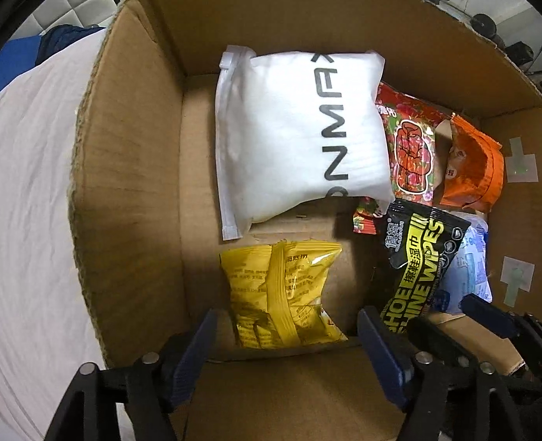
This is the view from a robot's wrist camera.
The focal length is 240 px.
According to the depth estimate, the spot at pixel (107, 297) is 77 mm from the camera.
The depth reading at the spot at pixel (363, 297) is 189 mm.
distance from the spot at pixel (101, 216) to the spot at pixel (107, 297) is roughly 32 mm
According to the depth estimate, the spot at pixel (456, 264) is 159 mm from the camera.
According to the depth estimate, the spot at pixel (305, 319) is 139 mm from the camera.
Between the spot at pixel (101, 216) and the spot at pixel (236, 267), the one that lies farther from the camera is the spot at pixel (236, 267).
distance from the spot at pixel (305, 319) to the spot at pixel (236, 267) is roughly 56 mm
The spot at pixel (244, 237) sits 176 mm from the camera.
